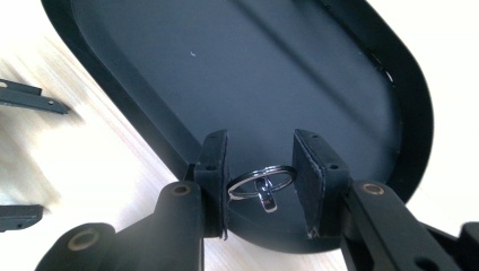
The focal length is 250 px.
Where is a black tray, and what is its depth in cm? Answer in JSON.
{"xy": [260, 69], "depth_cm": 17.6}
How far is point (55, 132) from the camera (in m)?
0.190
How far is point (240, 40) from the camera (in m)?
0.177
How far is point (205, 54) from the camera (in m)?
0.178
